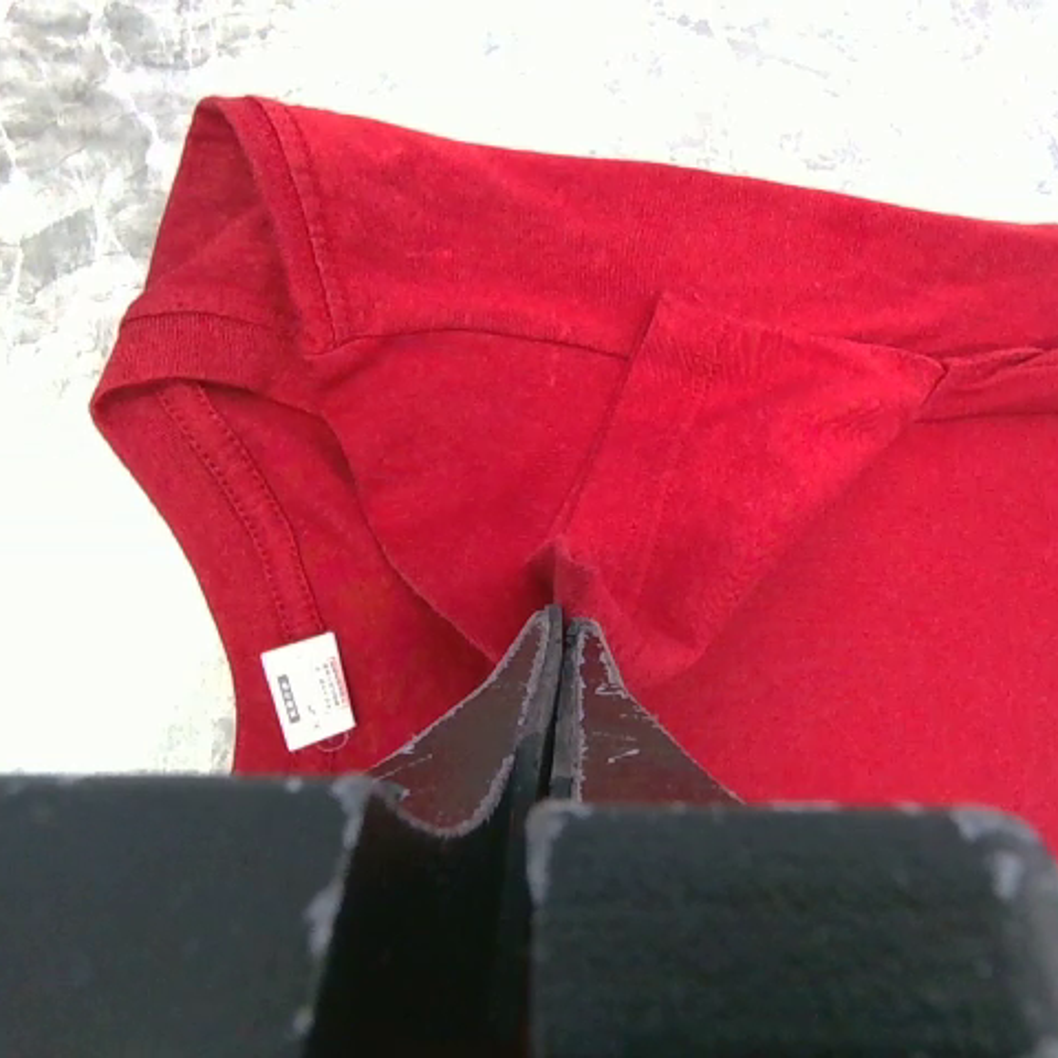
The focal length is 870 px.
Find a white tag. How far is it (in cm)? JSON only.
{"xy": [305, 673], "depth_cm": 22.0}
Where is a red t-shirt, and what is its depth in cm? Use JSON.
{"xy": [922, 505], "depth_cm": 31.2}
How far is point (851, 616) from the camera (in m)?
0.294
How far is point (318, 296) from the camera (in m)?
0.227
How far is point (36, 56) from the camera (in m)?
0.223
